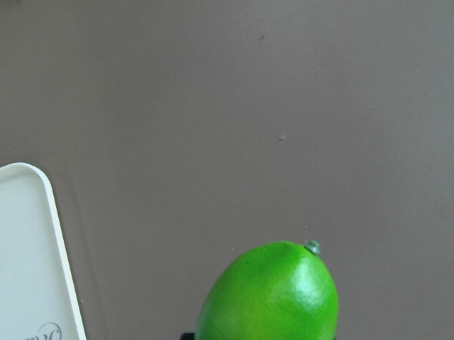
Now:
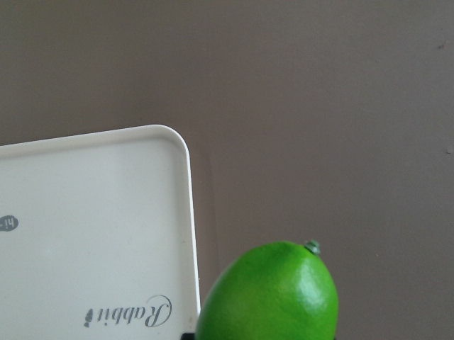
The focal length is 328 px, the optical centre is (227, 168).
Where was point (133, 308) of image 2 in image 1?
[27, 338]
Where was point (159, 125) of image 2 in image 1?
[17, 162]
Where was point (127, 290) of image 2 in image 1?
[20, 323]
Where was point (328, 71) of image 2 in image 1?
[164, 80]
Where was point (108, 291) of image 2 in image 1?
[4, 327]
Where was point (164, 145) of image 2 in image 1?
[28, 180]
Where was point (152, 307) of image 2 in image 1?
[45, 335]
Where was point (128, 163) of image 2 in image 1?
[1, 204]
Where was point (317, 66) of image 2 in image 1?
[154, 78]
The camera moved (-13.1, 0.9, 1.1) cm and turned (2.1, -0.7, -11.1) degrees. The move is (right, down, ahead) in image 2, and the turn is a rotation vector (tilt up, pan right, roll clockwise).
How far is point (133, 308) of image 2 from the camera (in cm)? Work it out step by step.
In image 1: (27, 338)
Lens distortion: small
Without the rotation = (27, 338) rotated by (-2.1, 0.7, 11.1) degrees = (-1, 310)
Disparity in x = -1 − 133 = -134 px
Pixels from centre = -1 − 227 = -228 px
Depth = (focal length × move right − pixels from centre × move ahead) ÷ disparity = (328 × (-13.1) − (-228) × 1.1) ÷ (-134) = (-4296.8 − (-250.8)) ÷ (-134) = -4046 ÷ (-134) = 30.2 cm
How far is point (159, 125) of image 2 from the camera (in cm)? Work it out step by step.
In image 1: (17, 162)
Lens distortion: small
Without the rotation = (17, 162) rotated by (-2.1, 0.7, 11.1) degrees = (27, 134)
Disparity in x = 27 − 159 = -132 px
Pixels from centre = 27 − 227 = -200 px
Depth = (focal length × move right − pixels from centre × move ahead) ÷ disparity = (328 × (-13.1) − (-200) × 1.1) ÷ (-132) = (-4296.8 − (-220)) ÷ (-132) = -4076.8 ÷ (-132) = 30.9 cm
